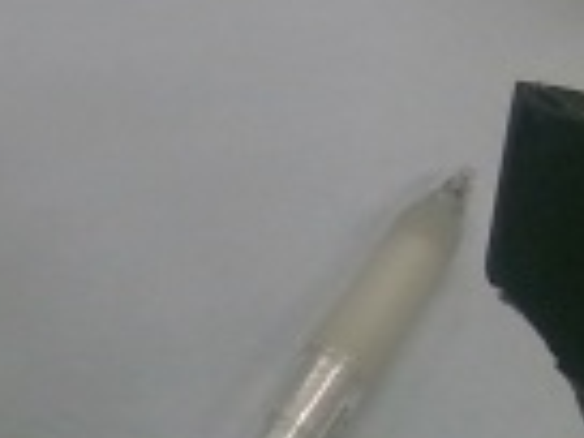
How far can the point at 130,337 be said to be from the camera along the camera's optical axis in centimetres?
15.6

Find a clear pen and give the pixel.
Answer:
(298,418)

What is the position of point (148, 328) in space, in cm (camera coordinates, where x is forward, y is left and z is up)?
(15.8, 2.4, -1.8)

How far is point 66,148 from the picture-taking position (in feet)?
0.569

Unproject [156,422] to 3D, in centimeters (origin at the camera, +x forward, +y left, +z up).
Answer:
(14.9, 2.2, -3.2)

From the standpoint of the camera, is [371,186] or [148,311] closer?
[148,311]

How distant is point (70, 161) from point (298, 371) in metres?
0.056

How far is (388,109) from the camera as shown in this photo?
7.95 inches

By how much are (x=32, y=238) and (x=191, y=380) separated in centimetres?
3.7

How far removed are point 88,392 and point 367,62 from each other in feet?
0.325

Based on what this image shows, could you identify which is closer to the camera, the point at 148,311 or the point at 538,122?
the point at 538,122

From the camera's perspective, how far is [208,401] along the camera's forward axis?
154 millimetres

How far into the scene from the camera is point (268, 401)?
0.157 meters

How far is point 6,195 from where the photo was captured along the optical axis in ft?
0.538

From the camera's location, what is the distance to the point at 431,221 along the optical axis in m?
0.188

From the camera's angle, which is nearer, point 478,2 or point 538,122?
point 538,122

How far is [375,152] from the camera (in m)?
0.194

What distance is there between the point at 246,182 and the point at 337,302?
0.028 m
